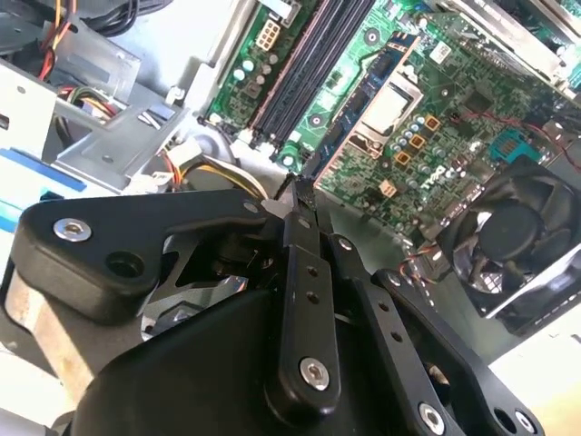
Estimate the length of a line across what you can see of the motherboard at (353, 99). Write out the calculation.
Actual span ≈ 25.8 cm
Endpoints: (232, 63), (552, 159)
Span in pixels = √((552 - 232)² + (159 - 63)²) = 334 px
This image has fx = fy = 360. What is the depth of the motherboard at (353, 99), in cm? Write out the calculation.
Depth = focal length × actual span / span in pixels = 360 × 25.8 / 334 = 27.8 cm
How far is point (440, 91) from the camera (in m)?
0.291
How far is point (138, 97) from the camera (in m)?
0.273
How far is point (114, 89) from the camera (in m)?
0.248
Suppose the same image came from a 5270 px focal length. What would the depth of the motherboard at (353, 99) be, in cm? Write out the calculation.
Depth = focal length × actual span / span in pixels = 5270 × 25.8 / 334 = 407.1 cm
